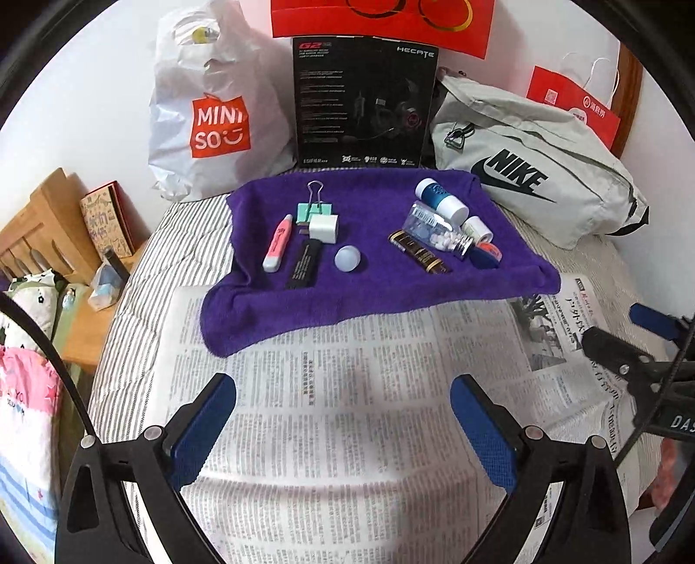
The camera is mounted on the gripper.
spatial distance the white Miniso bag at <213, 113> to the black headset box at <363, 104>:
0.217 meters
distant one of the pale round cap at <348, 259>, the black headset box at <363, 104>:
The black headset box
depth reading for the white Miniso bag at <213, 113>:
0.247 meters
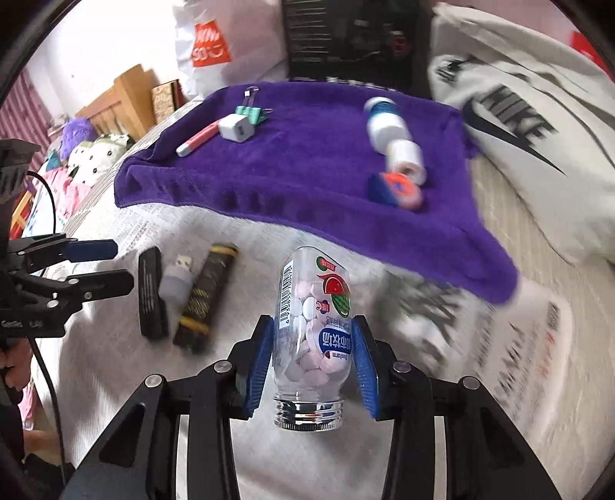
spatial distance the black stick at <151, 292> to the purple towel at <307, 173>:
0.161 meters
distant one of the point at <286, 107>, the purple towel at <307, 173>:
The point at <286, 107>
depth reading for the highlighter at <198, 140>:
0.239 meters
